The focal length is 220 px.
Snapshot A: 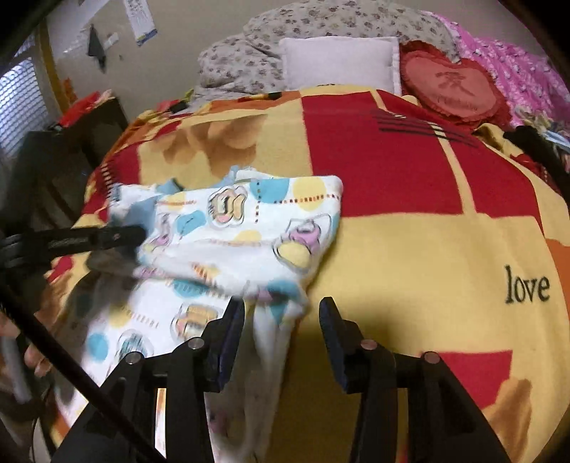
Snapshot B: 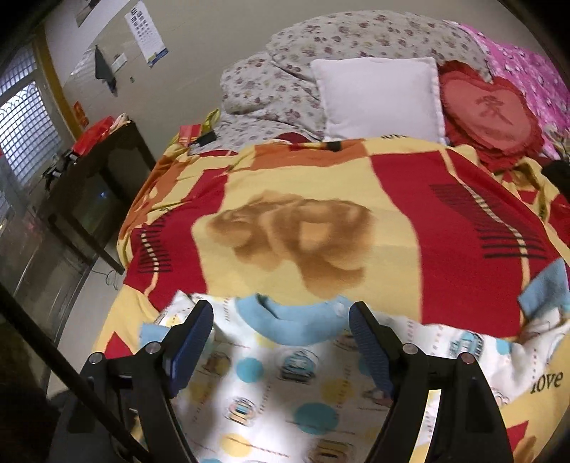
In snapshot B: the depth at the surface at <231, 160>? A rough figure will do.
51 cm.
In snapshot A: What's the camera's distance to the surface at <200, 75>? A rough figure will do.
67 cm.
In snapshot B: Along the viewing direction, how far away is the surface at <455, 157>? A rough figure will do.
24 cm.
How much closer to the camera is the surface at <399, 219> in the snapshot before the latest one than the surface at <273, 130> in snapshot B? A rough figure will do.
49 cm.
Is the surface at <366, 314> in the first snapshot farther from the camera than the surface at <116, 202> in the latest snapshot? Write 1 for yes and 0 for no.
0
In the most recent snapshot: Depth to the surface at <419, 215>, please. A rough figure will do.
19 cm.
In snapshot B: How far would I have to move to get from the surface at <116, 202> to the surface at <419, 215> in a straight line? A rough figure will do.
248 cm.
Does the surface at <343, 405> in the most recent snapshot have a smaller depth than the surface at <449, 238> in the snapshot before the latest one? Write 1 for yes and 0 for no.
0
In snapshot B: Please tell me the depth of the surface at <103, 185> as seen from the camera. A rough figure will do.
161 cm.
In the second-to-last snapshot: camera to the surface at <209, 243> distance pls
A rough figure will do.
15 cm.
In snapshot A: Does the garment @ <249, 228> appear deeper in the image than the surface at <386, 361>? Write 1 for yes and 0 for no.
1
